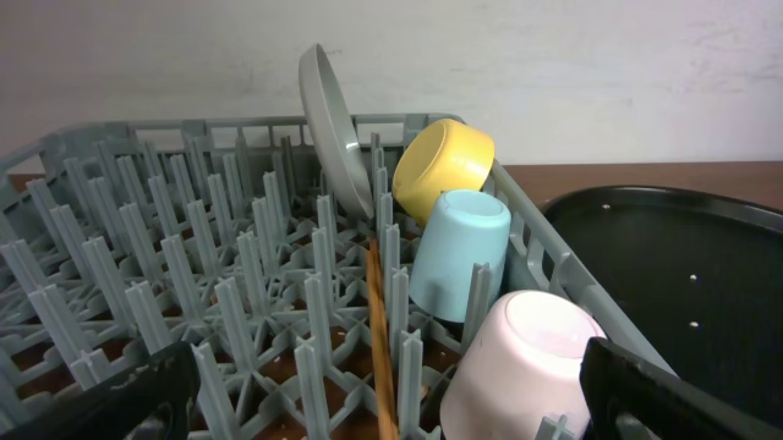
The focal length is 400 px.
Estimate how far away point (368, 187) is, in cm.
51.3
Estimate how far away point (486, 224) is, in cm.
27.6
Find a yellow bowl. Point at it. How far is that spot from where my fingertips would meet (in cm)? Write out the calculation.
Where the fingertips would meet: pixel (389, 361), depth ≈ 9.5 cm
Yellow bowl: pixel (447, 158), depth ≈ 36.8 cm
Ahead = object depth − fingertip depth = 36.8 − 9.5 = 27.3 cm
Right of the fingertips ≈ 5.1 cm
Down from the fingertips ≈ -9.1 cm
Total distance = √(ahead² + right² + down²) = √(27.3² + 5.1² + (-9.1)²) = 29.2 cm
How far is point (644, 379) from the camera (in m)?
0.073
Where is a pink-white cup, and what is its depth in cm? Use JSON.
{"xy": [515, 383], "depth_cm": 18.0}
